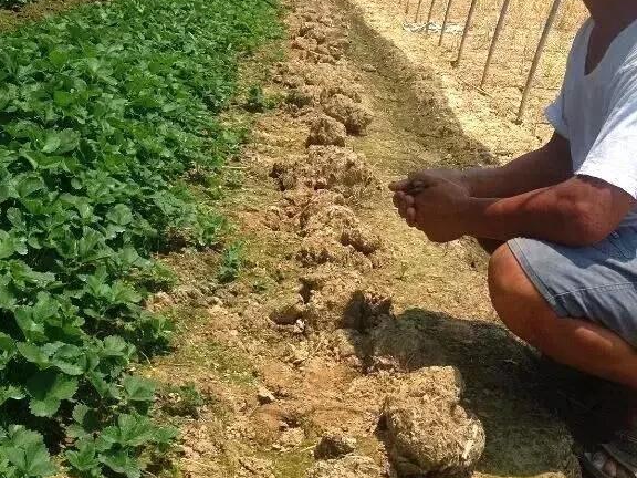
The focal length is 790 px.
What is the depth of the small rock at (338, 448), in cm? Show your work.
Opposite edges: (314, 450), (356, 445)
True span ≈ 12.9 cm
Span in pixels = √((356 - 314)² + (450 - 445)²) = 42 px
Depth = focal length × true span / span in pixels = 790 × 12.9 / 42 = 242.6 cm
